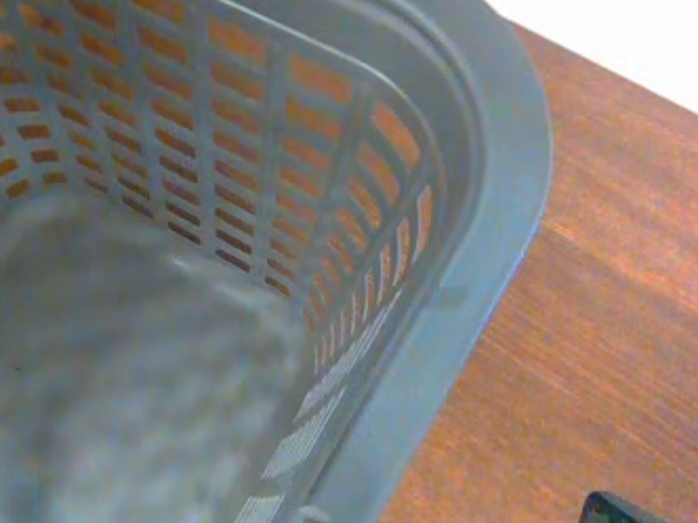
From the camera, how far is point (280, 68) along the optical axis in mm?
262

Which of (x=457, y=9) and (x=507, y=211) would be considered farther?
(x=457, y=9)

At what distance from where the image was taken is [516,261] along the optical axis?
0.180 metres

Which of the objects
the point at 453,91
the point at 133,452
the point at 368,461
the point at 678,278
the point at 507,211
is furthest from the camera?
the point at 678,278

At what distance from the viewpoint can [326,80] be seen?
27.4 cm

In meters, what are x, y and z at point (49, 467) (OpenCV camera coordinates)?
(-0.178, 0.123, 0.381)

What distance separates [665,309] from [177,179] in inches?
13.34

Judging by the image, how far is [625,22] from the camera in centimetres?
54.0

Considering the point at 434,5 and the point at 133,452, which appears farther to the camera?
the point at 133,452

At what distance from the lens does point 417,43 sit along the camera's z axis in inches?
8.68

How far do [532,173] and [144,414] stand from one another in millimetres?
294

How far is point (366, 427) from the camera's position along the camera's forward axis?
0.159 m

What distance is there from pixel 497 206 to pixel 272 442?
0.861ft

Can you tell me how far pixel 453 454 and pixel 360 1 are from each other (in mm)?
303

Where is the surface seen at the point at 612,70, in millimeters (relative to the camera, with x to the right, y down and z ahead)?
(201, -148, 571)

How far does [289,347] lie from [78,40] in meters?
0.214

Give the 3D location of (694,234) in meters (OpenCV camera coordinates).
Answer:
(0.240, -0.018, 0.520)

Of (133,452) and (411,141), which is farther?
(133,452)

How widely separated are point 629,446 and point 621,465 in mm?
14

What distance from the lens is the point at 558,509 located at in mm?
434

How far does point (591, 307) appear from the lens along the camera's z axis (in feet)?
1.608

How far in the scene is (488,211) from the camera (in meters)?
0.186

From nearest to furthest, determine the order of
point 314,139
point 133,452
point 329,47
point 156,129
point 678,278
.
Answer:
point 329,47
point 314,139
point 156,129
point 133,452
point 678,278
